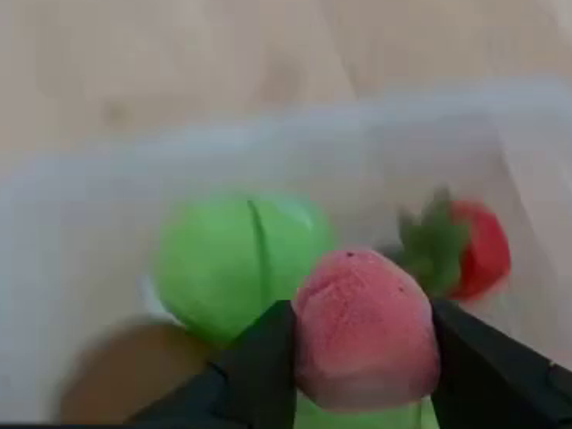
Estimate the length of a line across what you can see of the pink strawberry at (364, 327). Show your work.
Physical size ~ 3.0 cm
Opposite edges: (359, 250), (370, 409)
Size in pixels = sqrt((370 - 359)**2 + (409 - 250)**2) = 159 px
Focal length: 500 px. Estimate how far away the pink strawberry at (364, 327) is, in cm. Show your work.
Distance = focal length * physical size / size in pixels = 500 * 3.0 / 159 = 9.4 cm
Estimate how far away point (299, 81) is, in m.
0.201
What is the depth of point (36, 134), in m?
0.188
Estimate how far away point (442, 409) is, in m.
0.092
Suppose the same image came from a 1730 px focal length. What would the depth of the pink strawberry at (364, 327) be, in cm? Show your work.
Distance = focal length * physical size / size in pixels = 1730 * 3.0 / 159 = 32.6 cm
